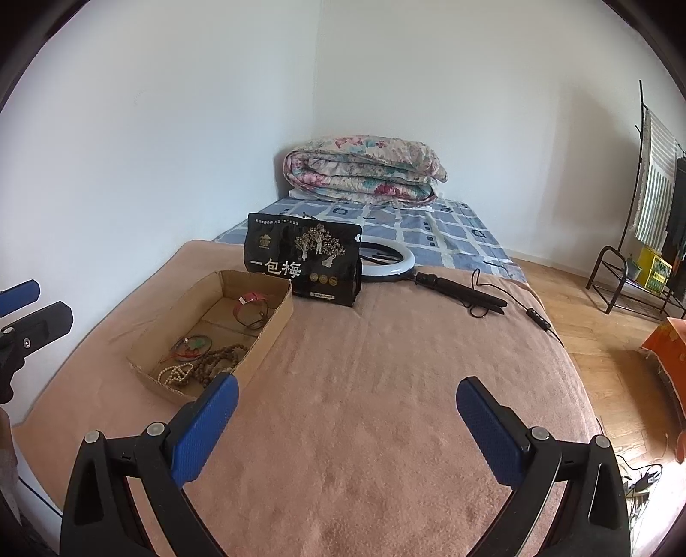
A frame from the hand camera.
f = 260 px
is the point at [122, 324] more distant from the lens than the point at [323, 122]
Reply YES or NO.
NO.

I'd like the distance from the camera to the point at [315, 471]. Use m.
0.24 m.

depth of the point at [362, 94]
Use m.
1.23 m.

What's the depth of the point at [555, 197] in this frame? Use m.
1.26 m.

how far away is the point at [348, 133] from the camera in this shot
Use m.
1.38 m.

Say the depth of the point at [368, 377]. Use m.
0.36 m.

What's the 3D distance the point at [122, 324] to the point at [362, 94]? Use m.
1.61 m.

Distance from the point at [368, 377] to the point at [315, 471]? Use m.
0.15 m.

